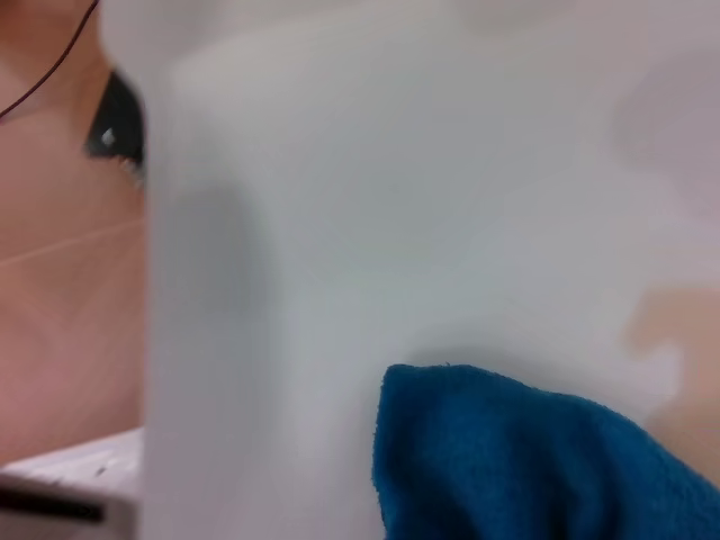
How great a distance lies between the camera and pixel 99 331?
0.304 metres

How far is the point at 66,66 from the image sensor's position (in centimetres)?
36.0

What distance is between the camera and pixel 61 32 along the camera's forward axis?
0.367 meters

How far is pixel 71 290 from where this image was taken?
12.36 inches

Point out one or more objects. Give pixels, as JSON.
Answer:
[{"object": "stain", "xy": [665, 330]}, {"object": "blue rag", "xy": [530, 467]}]

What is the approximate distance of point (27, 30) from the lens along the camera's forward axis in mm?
373
